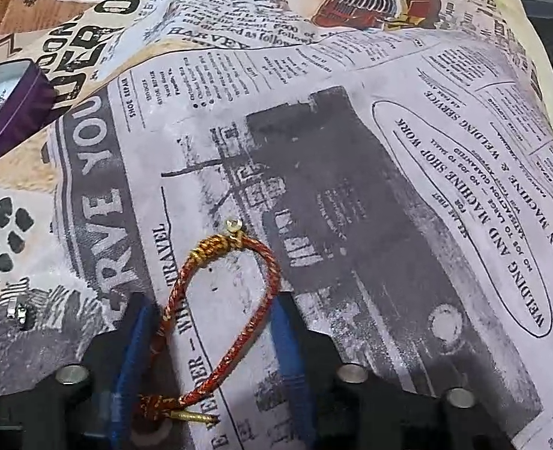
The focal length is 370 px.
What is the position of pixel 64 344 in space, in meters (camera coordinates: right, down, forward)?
(-0.067, 0.040, 0.101)

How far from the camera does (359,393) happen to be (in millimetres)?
75

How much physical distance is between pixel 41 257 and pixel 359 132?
0.146 meters

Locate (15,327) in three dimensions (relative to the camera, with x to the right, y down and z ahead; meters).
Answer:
(-0.088, 0.037, 0.102)

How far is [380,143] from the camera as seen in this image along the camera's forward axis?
161 mm

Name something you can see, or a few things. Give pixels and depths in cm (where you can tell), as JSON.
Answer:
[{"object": "cloth", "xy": [429, 153], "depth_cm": 15.6}, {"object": "red-and-gold cord bracelet", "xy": [218, 297]}]

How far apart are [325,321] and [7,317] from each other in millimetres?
111

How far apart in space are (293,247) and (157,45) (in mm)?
136

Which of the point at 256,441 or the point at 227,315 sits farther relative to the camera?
the point at 227,315

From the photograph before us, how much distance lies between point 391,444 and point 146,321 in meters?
0.074

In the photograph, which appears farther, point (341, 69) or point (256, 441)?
point (341, 69)

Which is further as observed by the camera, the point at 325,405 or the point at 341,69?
the point at 341,69

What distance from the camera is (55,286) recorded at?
4.51 inches

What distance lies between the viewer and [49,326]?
0.343 feet

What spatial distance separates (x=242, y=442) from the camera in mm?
93

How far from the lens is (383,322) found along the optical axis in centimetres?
11.7

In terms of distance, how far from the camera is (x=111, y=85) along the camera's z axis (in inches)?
6.28

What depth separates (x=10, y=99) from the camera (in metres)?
0.175
